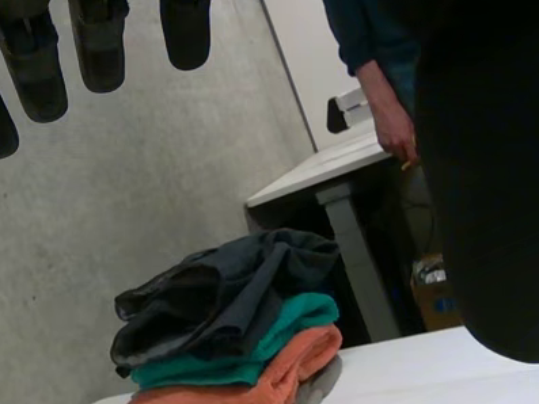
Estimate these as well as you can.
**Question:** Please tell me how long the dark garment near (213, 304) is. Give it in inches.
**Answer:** 10.5 inches

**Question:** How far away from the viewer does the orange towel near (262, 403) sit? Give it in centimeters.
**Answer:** 51.7 centimeters

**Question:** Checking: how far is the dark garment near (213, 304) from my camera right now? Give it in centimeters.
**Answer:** 55.4 centimeters

